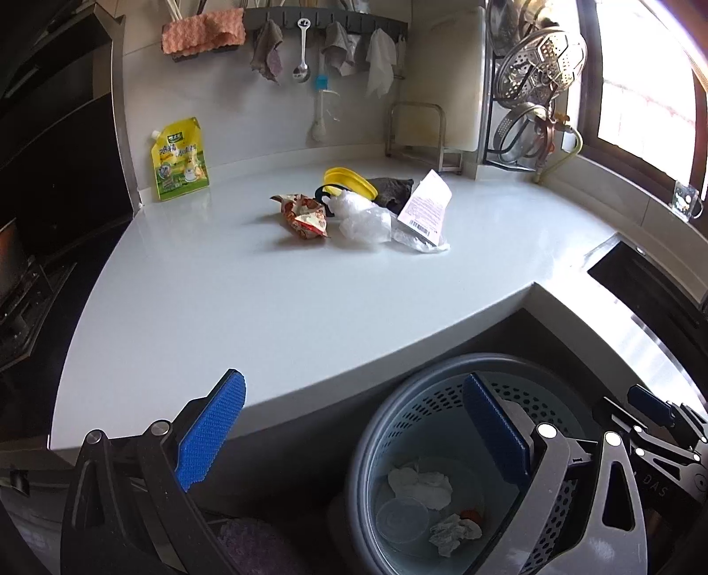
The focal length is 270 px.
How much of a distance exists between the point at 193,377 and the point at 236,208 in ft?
1.046

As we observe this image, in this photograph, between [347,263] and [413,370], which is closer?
[413,370]

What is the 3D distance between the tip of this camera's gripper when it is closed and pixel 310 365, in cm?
4.9

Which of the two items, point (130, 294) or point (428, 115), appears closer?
point (130, 294)

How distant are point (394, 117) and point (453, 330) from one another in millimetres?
659

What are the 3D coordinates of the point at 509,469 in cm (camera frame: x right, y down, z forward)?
(4.9, 5.4, 6.2)

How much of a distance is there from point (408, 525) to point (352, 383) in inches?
12.51

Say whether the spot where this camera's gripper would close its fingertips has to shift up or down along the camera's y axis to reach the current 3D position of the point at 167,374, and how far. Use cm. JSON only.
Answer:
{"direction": "down", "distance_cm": 2.1}

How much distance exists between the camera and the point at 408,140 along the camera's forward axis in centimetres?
60.8

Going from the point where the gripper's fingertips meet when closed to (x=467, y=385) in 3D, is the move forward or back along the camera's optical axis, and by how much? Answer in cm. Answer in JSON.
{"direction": "back", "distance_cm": 2.6}

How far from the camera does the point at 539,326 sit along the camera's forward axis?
25.3cm

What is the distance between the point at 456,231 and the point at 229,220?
1.026ft

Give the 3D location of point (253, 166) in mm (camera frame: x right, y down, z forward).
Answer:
(-242, -311, 568)

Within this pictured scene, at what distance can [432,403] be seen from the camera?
274mm

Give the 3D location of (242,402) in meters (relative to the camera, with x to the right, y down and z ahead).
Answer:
(-0.049, 0.046, 0.104)

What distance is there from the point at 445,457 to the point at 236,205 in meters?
0.538

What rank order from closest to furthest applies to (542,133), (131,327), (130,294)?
(131,327) < (130,294) < (542,133)

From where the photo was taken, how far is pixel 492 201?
0.438 meters

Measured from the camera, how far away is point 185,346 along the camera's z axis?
0.579 feet

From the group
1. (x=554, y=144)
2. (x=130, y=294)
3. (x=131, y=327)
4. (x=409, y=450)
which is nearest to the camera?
(x=131, y=327)

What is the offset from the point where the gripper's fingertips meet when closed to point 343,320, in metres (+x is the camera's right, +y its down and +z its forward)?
(-0.008, -0.017, 0.072)

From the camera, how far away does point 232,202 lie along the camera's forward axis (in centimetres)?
41.5

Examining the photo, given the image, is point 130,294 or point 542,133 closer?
point 130,294

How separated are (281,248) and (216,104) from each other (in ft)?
1.542

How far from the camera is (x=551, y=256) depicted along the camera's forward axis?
290mm

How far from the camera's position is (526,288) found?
0.242 m

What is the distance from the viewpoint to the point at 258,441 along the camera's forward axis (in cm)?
18.1
